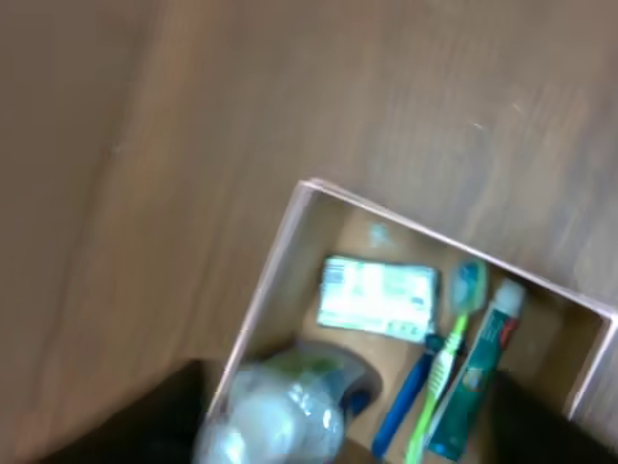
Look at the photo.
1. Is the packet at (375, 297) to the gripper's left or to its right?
Right
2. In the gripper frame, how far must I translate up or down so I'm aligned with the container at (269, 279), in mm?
Down by 72 mm
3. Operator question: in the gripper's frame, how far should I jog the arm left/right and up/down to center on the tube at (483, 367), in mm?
Right by 100 mm / down by 148 mm
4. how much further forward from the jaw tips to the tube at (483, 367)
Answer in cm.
About 15.8 cm
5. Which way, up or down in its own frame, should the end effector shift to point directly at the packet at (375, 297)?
Down
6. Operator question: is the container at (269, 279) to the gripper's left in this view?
Yes
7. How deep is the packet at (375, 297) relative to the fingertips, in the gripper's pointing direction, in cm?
About 19.3 cm
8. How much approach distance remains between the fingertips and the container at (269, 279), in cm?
About 15.7 cm
